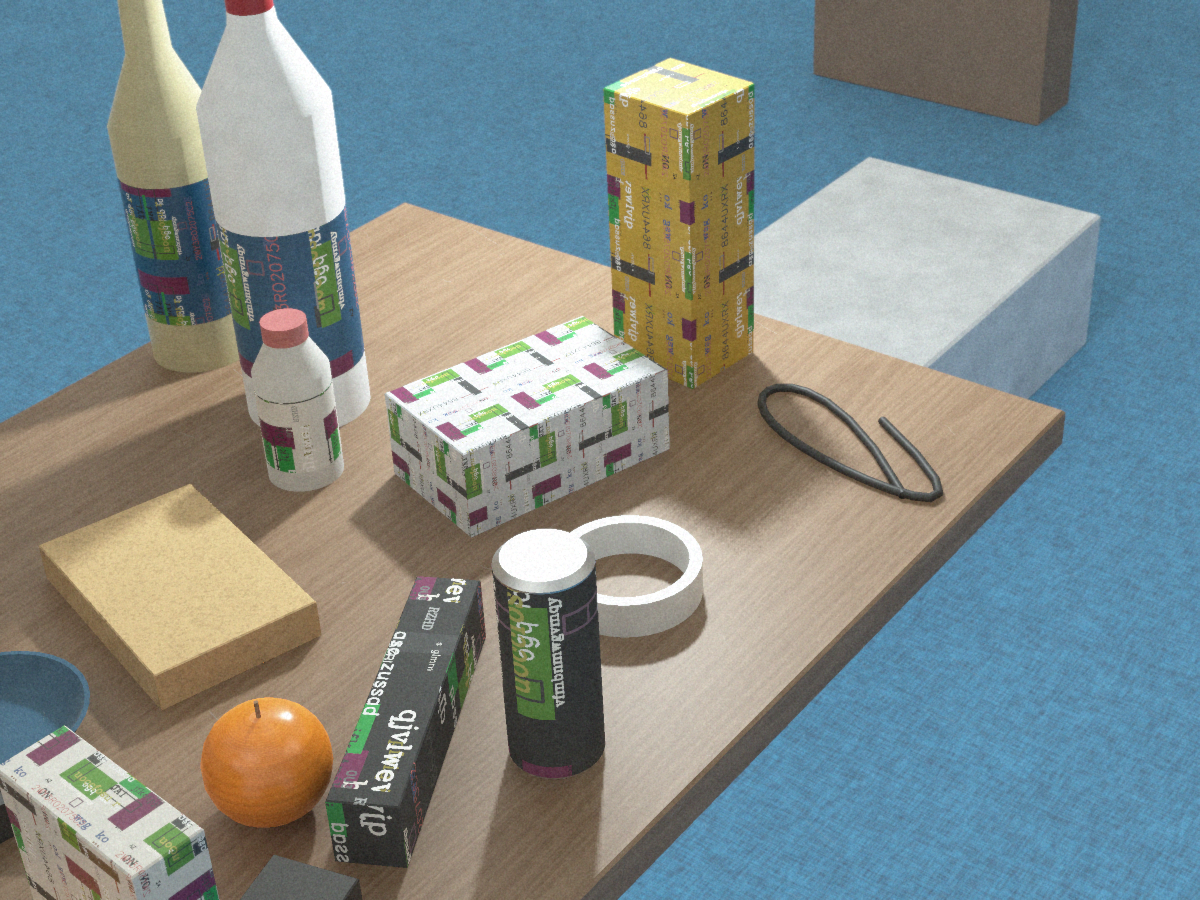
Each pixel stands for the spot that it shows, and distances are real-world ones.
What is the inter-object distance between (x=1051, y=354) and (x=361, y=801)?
1910 millimetres

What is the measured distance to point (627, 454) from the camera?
1.230 metres

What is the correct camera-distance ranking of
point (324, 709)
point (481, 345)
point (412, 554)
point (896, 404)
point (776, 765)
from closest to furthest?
point (324, 709), point (412, 554), point (896, 404), point (481, 345), point (776, 765)

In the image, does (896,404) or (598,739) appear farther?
(896,404)

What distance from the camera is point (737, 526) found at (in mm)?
1175

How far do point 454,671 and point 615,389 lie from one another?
261 mm

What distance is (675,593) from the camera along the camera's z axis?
42.54 inches

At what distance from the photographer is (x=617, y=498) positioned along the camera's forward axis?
1.207 m

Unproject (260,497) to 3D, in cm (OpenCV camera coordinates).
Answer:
(-22.7, 3.2, 122.6)

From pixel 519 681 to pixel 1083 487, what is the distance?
1634 mm

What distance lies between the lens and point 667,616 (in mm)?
1085

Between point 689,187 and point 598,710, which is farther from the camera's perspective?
point 689,187

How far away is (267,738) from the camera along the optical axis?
935mm

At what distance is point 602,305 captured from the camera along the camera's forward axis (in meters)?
1.429

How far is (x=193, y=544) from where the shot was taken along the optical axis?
1138mm

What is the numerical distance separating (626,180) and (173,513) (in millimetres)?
383

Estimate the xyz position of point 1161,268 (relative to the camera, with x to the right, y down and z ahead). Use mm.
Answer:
(899, -291, 2933)
